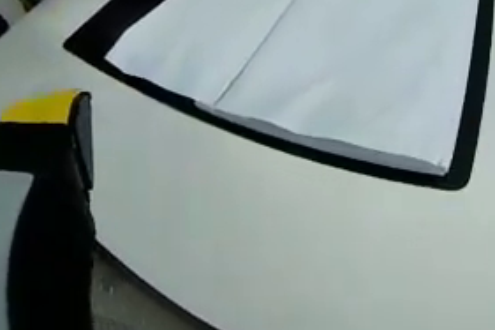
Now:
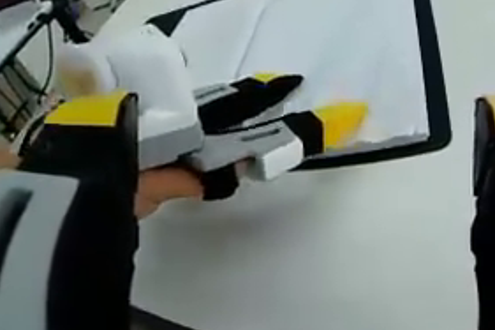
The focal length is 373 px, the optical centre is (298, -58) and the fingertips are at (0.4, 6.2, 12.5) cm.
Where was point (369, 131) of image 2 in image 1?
[394, 144]
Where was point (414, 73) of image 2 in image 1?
[456, 93]
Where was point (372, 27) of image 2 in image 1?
[429, 25]
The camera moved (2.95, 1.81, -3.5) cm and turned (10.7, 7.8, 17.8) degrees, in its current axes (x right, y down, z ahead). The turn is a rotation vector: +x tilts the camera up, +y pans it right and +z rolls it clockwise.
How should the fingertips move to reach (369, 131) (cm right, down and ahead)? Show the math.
Same point in image 1: (394, 144)
Lens distortion: large, but it mostly cancels out here
Corrected for the turn = (394, 144) rotated by (-10.7, -7.8, -17.8) degrees = (422, 197)
Shift in y = 197 - 131 = 66 px
Pixels from centre = 197 - (-58) = 255 px
Depth = (focal length * move down - pixels from centre * move ahead) / shift = (373 * 1.81 - 255 * (-3.5)) / 66 = (675.13 - (-892.5)) / 66 = 1567.63 / 66 = 23.8 cm
Right of the camera: about 5.0 cm
Down from the camera: about 13.4 cm
Offset = (right, down, depth) - fingertips = (5.0, 13.4, 23.8) - (0.4, 6.2, 12.5) = (4.6, 7.2, 11.3) cm
Is that point where the fingertips would close? no
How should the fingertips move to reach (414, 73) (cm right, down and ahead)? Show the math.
Same point in image 1: (456, 93)
Lens distortion: too large to triangulate
Estimated depth: about 26.4 cm
Right of the camera: about 8.9 cm
Down from the camera: about 10.0 cm
Offset = (right, down, depth) - fingertips = (8.9, 10.0, 26.4) - (0.4, 6.2, 12.5) = (8.5, 3.8, 13.9) cm
Is that point where the fingertips would close? no
